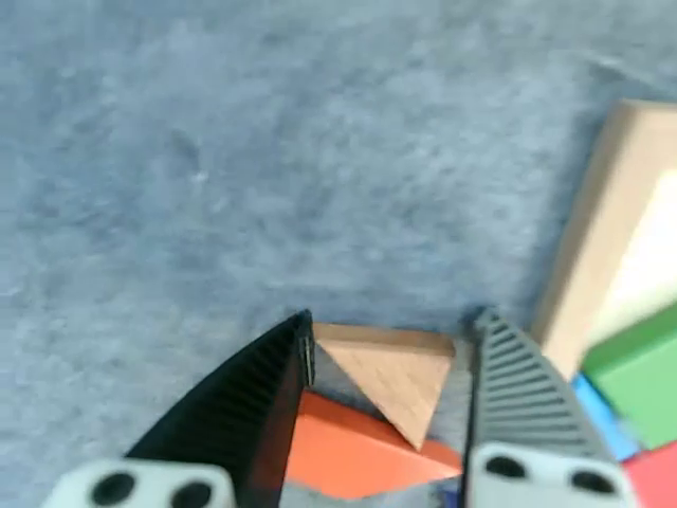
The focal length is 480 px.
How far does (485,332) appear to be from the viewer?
110 millimetres

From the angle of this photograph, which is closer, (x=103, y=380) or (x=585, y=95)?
(x=585, y=95)

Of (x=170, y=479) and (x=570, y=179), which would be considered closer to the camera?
(x=170, y=479)

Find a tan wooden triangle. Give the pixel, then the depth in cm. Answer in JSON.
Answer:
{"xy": [391, 375], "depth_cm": 11.7}

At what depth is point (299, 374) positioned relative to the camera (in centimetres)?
11.8

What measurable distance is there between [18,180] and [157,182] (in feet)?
0.096

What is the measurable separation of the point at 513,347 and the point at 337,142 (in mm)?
58

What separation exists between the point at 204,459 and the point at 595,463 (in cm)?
6.3

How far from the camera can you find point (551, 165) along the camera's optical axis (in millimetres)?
97

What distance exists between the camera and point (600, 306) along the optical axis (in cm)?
10.5

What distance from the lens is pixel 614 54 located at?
8.7 cm

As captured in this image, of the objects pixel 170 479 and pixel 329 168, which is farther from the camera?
pixel 329 168

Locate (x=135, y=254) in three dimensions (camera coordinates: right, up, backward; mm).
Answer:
(-45, 0, -108)

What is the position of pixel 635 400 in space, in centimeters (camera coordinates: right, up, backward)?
(7.5, -3.6, -12.0)

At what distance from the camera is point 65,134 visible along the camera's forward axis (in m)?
0.095

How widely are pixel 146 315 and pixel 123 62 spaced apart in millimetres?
57

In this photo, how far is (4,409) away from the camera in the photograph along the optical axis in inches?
5.21

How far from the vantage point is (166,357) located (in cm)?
12.2
